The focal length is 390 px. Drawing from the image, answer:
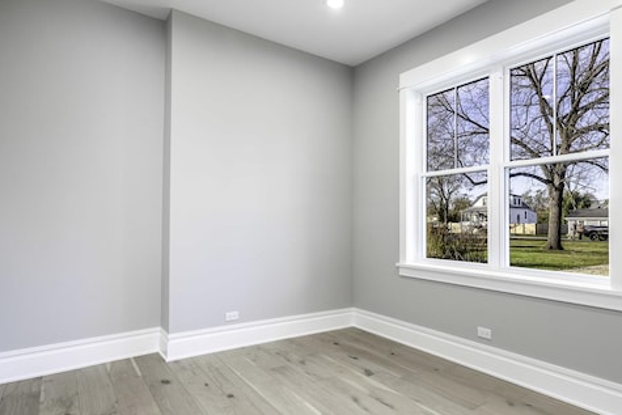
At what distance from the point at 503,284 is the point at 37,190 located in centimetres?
355

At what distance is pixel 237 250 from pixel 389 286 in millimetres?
1529

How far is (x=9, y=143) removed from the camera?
121 inches

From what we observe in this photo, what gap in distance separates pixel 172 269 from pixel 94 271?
1.90 feet

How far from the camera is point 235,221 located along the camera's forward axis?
3.68 meters

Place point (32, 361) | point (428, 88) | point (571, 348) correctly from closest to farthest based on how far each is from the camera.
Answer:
point (571, 348), point (32, 361), point (428, 88)

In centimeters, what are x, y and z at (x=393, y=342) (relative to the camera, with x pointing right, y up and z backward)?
(81, -131, -368)

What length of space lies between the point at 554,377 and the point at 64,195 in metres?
3.80

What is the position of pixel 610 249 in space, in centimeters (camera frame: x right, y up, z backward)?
(184, -26, -222)

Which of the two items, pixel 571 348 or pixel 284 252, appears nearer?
pixel 571 348

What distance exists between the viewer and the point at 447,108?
11.7ft

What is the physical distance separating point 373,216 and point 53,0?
10.5 feet

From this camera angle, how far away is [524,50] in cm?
282

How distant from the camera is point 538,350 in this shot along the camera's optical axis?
253cm

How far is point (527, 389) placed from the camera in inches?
99.4

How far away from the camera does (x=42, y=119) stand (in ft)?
10.4

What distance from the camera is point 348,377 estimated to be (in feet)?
9.38

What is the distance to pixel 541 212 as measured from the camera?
2748 millimetres

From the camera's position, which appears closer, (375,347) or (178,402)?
(178,402)

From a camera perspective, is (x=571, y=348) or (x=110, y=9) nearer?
(x=571, y=348)

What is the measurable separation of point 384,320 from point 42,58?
362 centimetres

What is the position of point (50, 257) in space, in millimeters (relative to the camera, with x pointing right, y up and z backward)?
(-1949, -385, -3146)

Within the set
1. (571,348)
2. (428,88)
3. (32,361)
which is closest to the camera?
(571,348)
